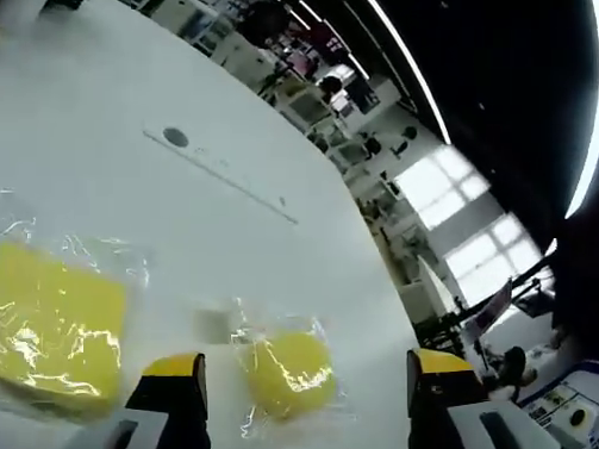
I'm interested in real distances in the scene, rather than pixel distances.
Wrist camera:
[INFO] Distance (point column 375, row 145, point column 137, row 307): 301 centimetres
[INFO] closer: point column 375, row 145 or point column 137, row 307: point column 137, row 307
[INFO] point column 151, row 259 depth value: 18 centimetres
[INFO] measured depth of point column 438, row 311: 168 centimetres
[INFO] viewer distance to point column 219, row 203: 30 centimetres
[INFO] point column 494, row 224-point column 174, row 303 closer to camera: point column 174, row 303
